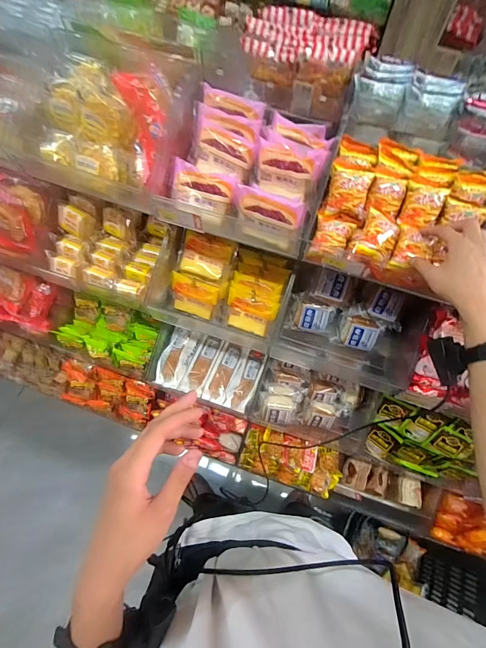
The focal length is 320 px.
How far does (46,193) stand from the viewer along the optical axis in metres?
0.826

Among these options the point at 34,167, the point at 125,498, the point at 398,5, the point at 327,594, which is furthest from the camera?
the point at 398,5

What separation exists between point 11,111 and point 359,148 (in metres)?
0.687

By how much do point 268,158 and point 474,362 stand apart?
49.2 centimetres

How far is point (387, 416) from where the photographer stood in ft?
2.686

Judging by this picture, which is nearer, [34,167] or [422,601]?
[422,601]

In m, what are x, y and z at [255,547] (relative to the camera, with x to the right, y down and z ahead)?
(0.018, 0.333, 0.448)

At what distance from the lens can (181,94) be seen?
65.2 centimetres

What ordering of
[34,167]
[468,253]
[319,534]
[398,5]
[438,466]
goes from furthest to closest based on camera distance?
[398,5] > [438,466] > [34,167] > [319,534] > [468,253]

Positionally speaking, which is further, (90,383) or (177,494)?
(90,383)

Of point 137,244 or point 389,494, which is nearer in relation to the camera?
point 137,244

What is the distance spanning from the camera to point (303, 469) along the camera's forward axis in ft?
3.111

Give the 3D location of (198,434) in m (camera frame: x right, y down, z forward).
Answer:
(-0.052, 0.132, 0.371)

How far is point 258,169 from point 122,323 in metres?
0.570

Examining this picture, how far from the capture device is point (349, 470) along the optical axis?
1.020 metres

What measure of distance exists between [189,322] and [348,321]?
0.428 metres

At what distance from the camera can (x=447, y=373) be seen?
1.484ft

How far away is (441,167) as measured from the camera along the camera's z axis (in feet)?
1.997

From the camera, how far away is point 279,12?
69.8 centimetres

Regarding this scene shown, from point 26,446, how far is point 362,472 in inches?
68.96

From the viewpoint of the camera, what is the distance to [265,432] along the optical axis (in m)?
1.015

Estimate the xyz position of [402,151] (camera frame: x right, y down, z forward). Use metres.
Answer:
(0.299, -0.317, 0.627)

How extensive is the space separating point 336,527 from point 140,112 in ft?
5.632
